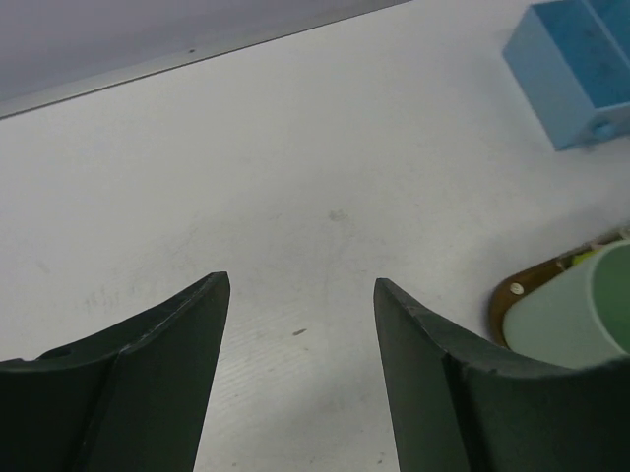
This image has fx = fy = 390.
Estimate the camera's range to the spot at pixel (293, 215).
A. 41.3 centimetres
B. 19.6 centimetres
A
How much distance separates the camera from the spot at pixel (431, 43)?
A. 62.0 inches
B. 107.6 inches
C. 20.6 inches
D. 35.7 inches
C
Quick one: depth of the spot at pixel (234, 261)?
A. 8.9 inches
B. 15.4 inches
B
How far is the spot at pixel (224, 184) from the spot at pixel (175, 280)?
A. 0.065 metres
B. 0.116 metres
B
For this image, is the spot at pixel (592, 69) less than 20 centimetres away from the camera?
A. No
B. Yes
A
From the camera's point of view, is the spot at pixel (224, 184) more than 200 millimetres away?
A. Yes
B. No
A
